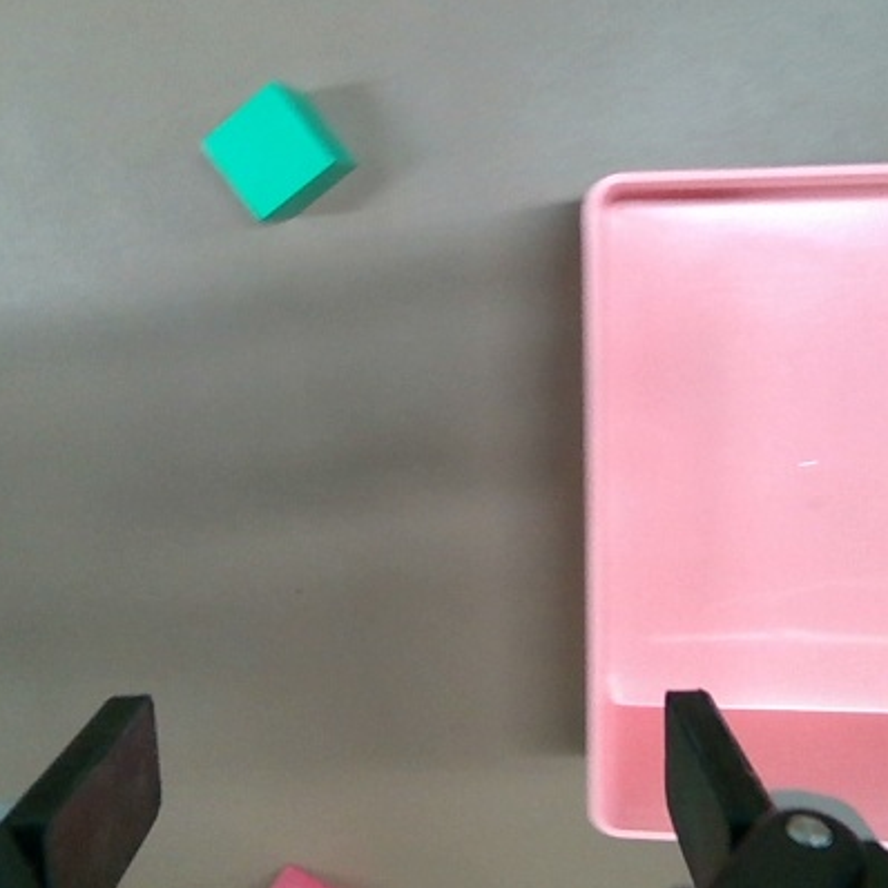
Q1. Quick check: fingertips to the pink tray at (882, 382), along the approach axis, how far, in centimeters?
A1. approximately 29.6 centimeters

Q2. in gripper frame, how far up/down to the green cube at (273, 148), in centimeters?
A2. 14.7 centimeters up

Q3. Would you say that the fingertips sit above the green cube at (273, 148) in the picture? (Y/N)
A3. N

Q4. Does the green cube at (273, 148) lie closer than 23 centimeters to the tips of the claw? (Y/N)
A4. N

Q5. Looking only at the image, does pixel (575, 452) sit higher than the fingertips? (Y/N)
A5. Y

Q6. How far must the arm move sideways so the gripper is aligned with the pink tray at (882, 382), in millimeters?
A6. 233 millimeters right

